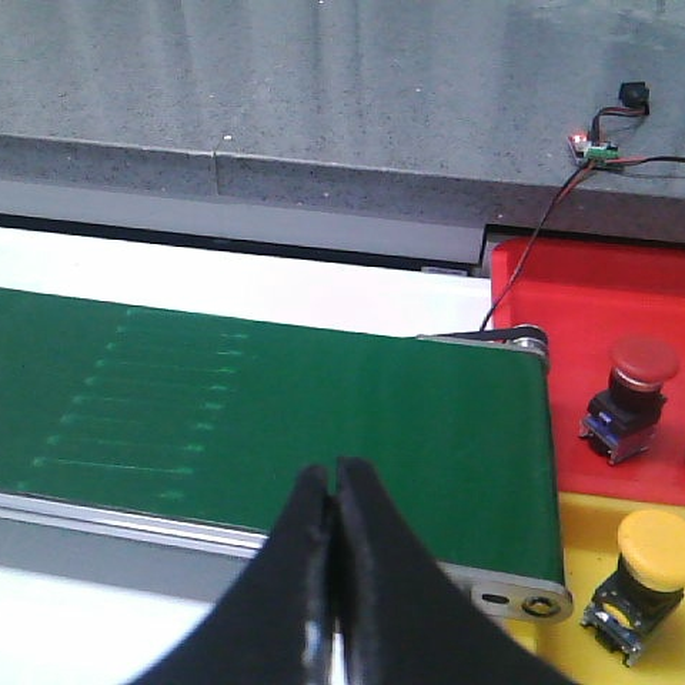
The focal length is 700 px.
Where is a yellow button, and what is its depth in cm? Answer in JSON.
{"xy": [664, 550], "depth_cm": 30.6}
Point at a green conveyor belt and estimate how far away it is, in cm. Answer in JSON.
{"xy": [176, 414], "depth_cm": 37.6}
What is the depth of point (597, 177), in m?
0.529
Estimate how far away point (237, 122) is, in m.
0.599
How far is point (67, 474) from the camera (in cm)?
34.6
